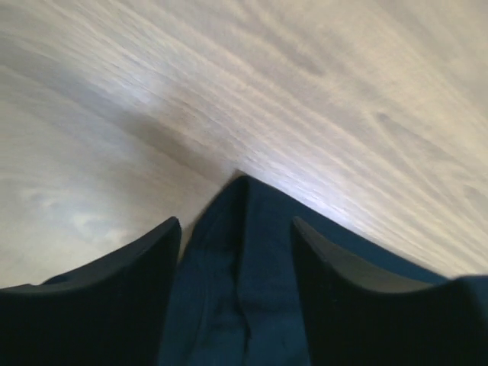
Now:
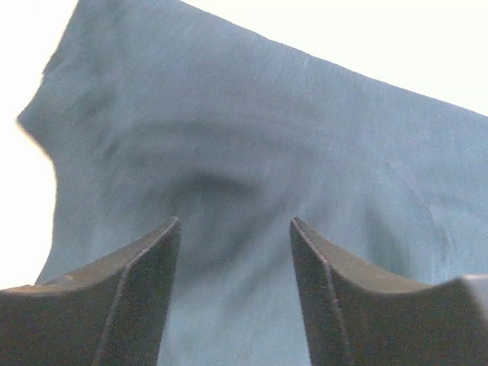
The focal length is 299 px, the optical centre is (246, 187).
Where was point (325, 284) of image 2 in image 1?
on the gripper
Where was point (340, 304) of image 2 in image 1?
on the gripper
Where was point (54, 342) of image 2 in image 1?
on the gripper
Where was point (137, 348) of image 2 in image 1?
on the gripper
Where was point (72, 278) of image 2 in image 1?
on the gripper
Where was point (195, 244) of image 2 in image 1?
hidden
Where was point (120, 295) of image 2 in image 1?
on the gripper
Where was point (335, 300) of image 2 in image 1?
on the gripper
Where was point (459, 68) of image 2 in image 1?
out of view
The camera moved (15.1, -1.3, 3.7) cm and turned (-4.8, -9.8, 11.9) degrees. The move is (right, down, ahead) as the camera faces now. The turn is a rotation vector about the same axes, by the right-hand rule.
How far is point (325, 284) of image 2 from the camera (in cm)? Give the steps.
Same point in image 1: it moves with the camera, so can't triangulate
Estimated depth: about 11.6 cm
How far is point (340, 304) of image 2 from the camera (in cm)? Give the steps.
Same point in image 1: it moves with the camera, so can't triangulate
Estimated depth: about 10.0 cm
